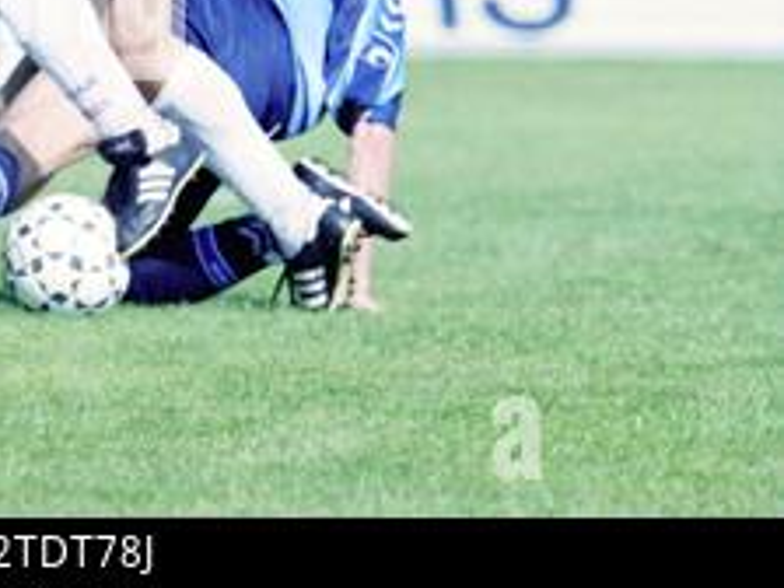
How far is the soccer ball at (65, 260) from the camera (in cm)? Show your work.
Opposite edges: (3, 267), (128, 267)
Actual span: about 29.6 cm
Span in pixels = 128 - 3 = 125 px
Focal length: about 3640 px
Depth = focal length * actual span / span in pixels = 3640 * 29.6 / 125 = 862.0 cm
